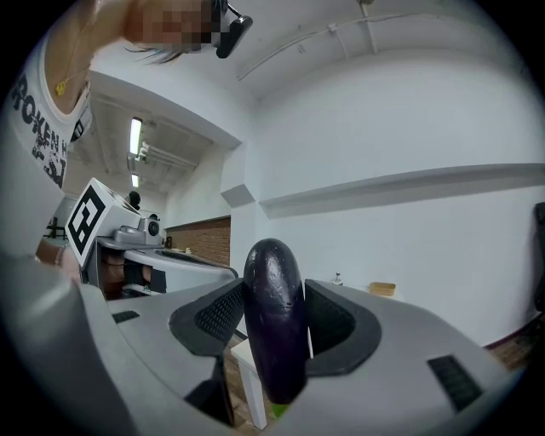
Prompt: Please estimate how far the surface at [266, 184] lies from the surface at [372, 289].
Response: 1254 mm

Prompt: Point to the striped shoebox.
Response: I don't see any striped shoebox in this image.

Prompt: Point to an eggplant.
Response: [275, 324]

